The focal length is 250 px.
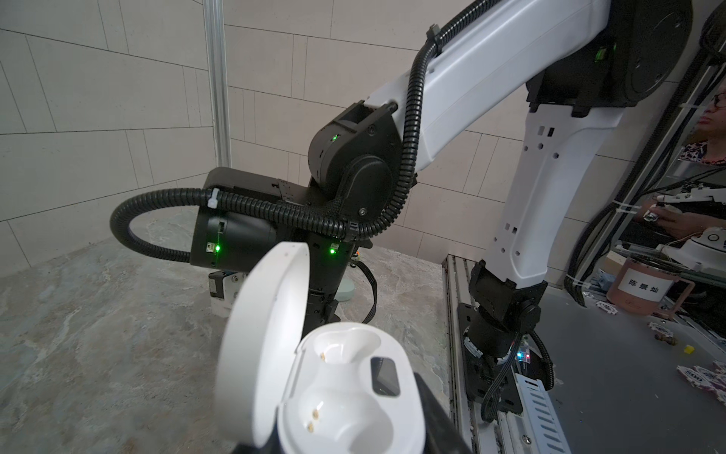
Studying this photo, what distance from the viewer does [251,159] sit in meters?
0.795

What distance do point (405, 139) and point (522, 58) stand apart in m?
0.116

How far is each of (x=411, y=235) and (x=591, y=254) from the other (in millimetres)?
414

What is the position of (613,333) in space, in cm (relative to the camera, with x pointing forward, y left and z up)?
(51.3, -53.1, -18.3)

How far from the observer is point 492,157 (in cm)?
59.4

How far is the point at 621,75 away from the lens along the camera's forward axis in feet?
0.690

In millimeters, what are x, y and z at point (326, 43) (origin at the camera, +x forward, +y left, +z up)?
(611, 64, 438)

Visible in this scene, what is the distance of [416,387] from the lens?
0.073 meters

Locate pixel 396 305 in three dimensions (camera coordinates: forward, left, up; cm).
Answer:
(49.7, -8.6, -12.6)

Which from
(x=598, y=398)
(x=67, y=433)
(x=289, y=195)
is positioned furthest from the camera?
(x=598, y=398)

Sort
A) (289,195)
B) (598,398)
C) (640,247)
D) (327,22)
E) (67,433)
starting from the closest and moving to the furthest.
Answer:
(289,195) < (67,433) < (598,398) < (327,22) < (640,247)

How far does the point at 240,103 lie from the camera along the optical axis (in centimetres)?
73.7

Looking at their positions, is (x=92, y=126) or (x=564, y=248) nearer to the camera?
(x=92, y=126)

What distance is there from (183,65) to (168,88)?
0.230 feet

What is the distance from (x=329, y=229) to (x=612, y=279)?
823mm

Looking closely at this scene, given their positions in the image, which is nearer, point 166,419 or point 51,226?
point 166,419

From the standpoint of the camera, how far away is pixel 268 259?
76mm

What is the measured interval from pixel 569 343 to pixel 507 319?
0.229m

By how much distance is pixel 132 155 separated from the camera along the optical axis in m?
0.576

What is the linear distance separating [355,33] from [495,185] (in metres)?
0.471

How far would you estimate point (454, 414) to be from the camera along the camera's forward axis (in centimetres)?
34.0

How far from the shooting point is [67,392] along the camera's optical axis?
0.269 m

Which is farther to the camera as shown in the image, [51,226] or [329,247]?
[51,226]
